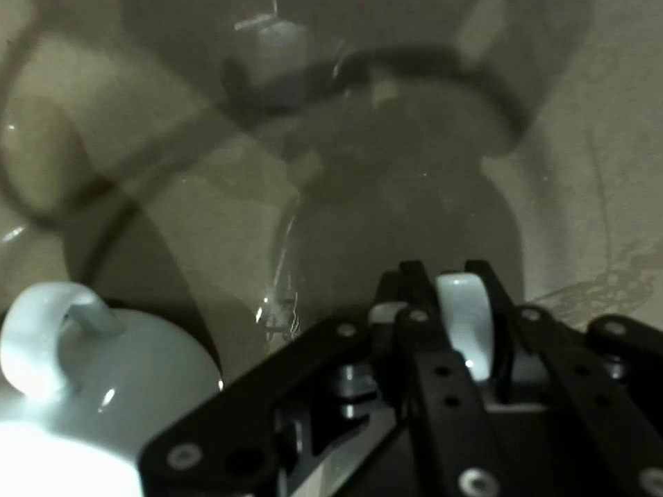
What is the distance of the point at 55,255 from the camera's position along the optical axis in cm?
19.1

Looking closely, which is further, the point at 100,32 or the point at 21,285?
the point at 21,285

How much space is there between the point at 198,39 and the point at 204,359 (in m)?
0.115

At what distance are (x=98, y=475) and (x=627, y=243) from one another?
188 mm

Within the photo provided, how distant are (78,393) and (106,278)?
55 millimetres

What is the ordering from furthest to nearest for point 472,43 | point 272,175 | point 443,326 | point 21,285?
point 21,285 > point 272,175 > point 472,43 > point 443,326

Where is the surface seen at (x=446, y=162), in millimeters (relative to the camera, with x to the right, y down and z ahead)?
(39, -29, 171)

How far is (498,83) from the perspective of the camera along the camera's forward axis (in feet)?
0.524

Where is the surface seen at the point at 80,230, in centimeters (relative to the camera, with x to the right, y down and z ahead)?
(-8.9, -0.6, 18.6)

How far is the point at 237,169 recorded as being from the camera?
174 millimetres

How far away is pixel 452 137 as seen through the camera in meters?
0.167

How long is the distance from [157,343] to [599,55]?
0.174 meters

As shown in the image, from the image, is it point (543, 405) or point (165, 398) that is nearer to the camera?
point (543, 405)

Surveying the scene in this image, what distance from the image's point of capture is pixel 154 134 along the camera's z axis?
0.558 feet

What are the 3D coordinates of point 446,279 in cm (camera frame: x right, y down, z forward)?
(3.2, 0.9, 14.0)

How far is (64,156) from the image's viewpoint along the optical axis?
0.174 m

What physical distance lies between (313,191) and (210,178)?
0.035 m

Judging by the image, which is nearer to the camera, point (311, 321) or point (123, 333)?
point (123, 333)

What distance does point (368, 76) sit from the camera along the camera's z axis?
0.160 m

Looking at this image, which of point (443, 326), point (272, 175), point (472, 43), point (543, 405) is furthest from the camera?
point (272, 175)

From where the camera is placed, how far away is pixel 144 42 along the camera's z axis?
158 mm

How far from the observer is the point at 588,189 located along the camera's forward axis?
0.569ft

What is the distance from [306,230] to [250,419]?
3.89 inches
